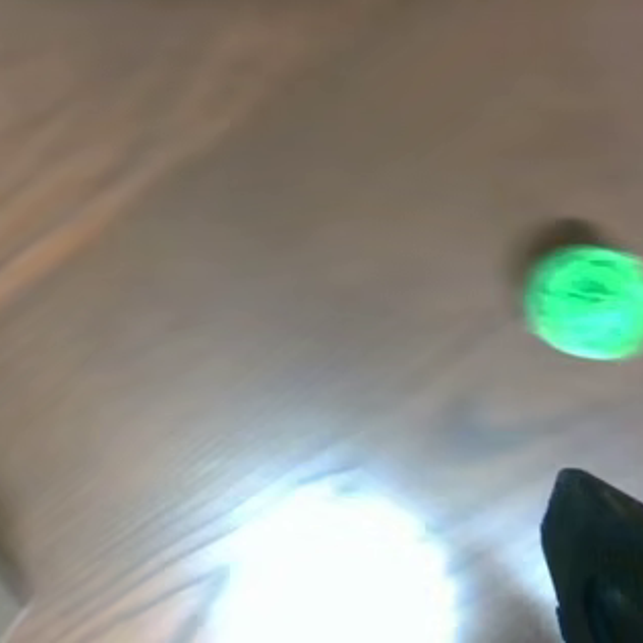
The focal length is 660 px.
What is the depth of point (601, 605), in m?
0.083
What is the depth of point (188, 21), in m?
0.340
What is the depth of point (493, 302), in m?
0.329
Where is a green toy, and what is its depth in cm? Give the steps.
Location: (599, 306)
Edge pixels: (598, 247), (598, 359)
Size in pixels = 359 − 247 = 112 px
Real size ≈ 5.2 cm
Depth = focal length × real size ÷ size in pixels = 660 × 5.2 ÷ 112 = 30.6 cm
